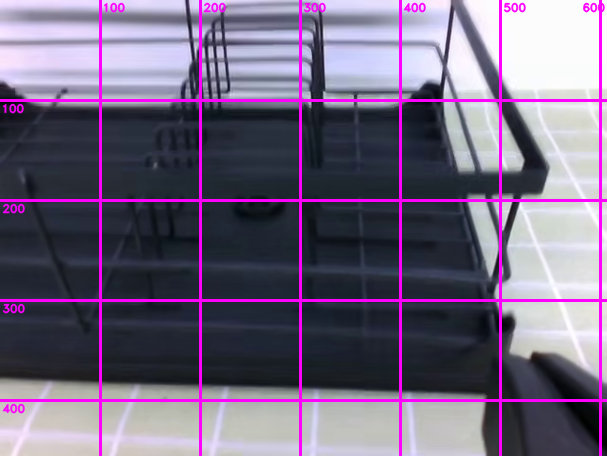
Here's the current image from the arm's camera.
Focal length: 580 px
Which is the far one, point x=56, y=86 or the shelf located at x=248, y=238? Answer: point x=56, y=86
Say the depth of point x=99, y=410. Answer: around 29.3 centimetres
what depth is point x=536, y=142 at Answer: around 24.2 centimetres
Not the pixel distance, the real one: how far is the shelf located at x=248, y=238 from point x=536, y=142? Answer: around 19.3 centimetres
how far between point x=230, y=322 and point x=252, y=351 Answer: around 2.7 centimetres
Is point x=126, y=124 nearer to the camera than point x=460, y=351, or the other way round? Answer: point x=460, y=351
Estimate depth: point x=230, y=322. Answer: around 32.3 centimetres
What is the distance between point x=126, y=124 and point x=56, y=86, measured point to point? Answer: around 10.1 centimetres
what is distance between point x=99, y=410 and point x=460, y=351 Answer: around 18.4 centimetres
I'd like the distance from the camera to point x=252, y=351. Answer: around 30.4 centimetres
